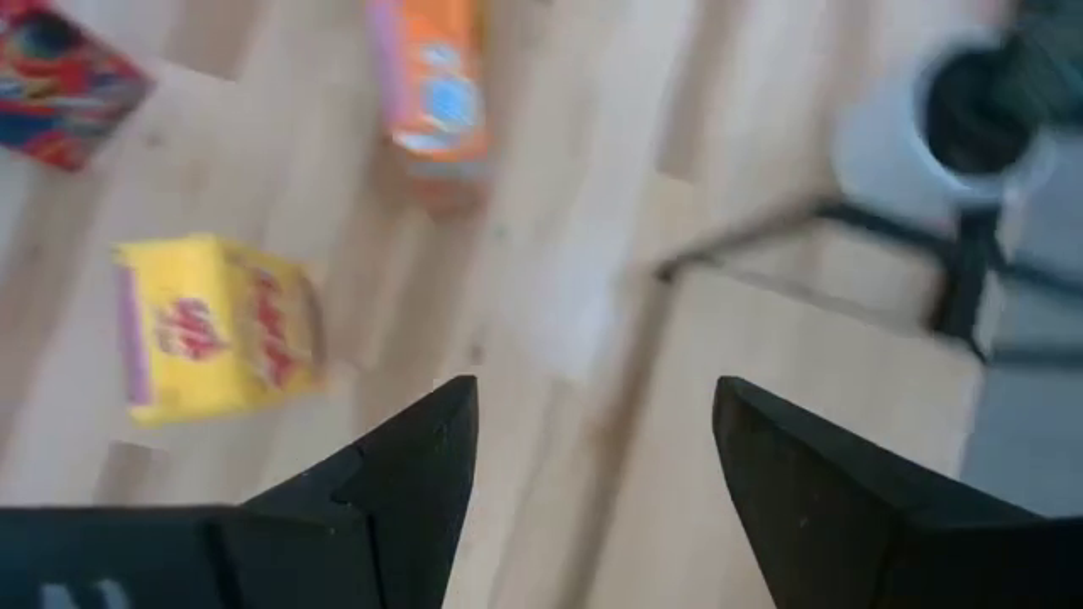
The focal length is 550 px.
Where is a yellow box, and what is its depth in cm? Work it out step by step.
Position in the image: (222, 330)
Opposite edges: (214, 235), (229, 412)
Apparent size = sqrt((229 - 214)**2 + (412 - 235)**2) = 178 px
Physical size ~ 7.1 cm
Depth = focal length * physical size / apparent size = 550 * 7.1 / 178 = 21.9 cm
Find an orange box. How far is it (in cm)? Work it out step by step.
Position in the image: (432, 92)
Opposite edges: (383, 88), (481, 86)
Apparent size = sqrt((481 - 383)**2 + (88 - 86)**2) = 98 px
Physical size ~ 4.1 cm
Depth = focal length * physical size / apparent size = 550 * 4.1 / 98 = 23.0 cm
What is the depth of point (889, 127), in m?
0.33
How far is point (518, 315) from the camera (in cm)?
35.3
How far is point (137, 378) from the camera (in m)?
0.21
